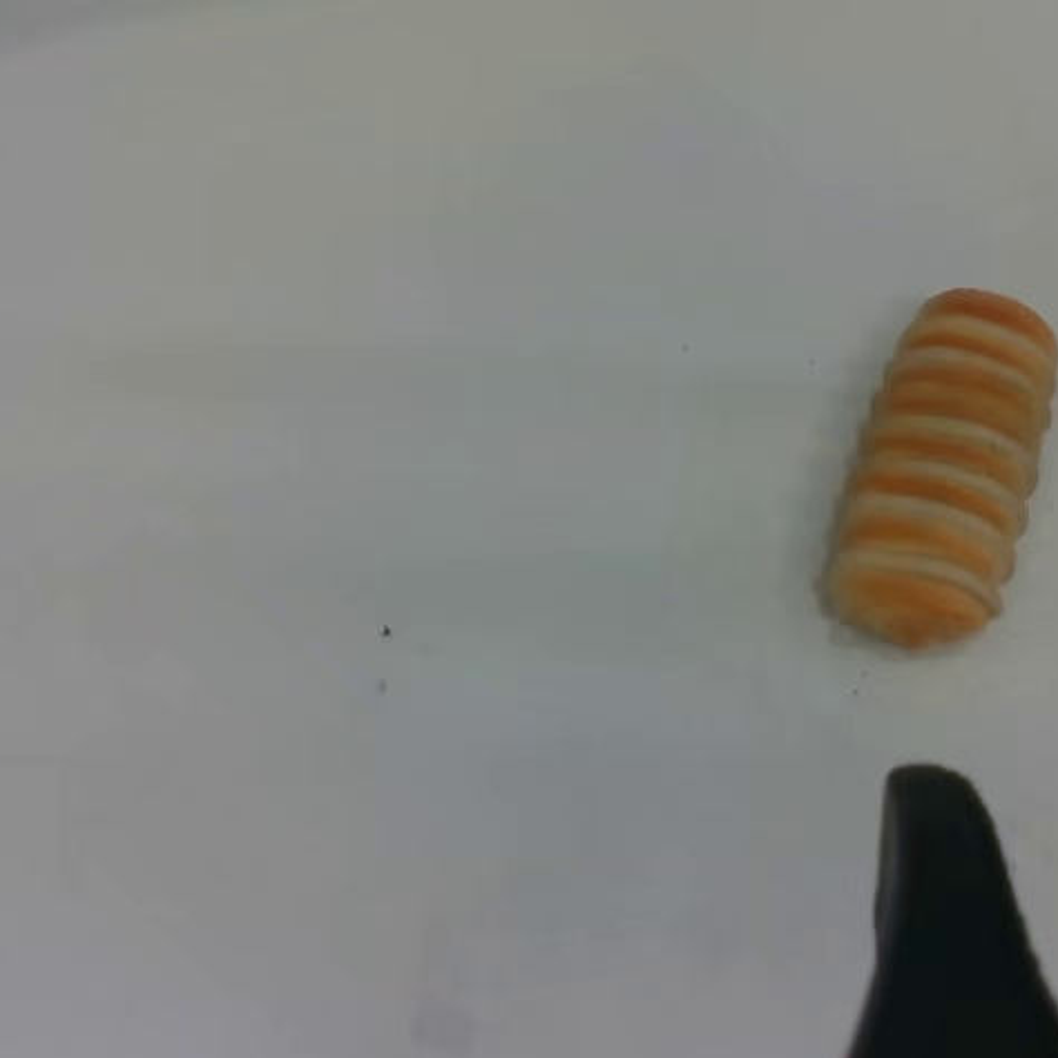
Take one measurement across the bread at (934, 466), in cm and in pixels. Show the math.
Real size ≈ 6.6 cm
Edge pixels: (856, 444), (1032, 495)
Apparent size = √((1032 - 856)² + (495 - 444)²) = 183 px
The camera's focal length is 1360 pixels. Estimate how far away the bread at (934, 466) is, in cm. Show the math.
Distance from the camera = focal length · real size / apparent size = 1360 · 6.6 / 183 = 49.0 cm
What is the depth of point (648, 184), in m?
0.588
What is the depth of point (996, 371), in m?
0.507
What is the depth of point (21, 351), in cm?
53.4
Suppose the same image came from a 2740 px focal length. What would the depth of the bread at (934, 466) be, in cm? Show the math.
Distance from the camera = focal length · real size / apparent size = 2740 · 6.6 / 183 = 98.8 cm
